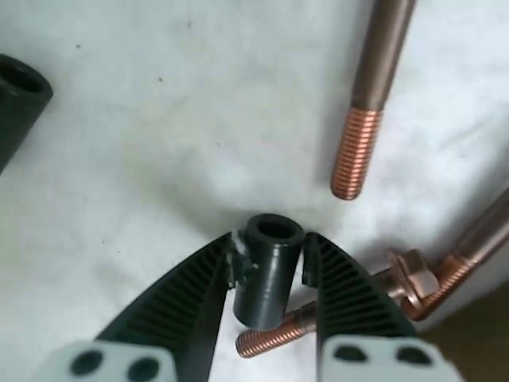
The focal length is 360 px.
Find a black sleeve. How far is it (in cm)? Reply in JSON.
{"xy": [266, 274], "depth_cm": 11.2}
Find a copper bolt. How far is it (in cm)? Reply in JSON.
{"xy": [374, 88], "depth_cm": 9.2}
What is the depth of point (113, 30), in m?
0.094
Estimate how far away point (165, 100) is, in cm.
10.1
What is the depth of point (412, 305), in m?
0.117
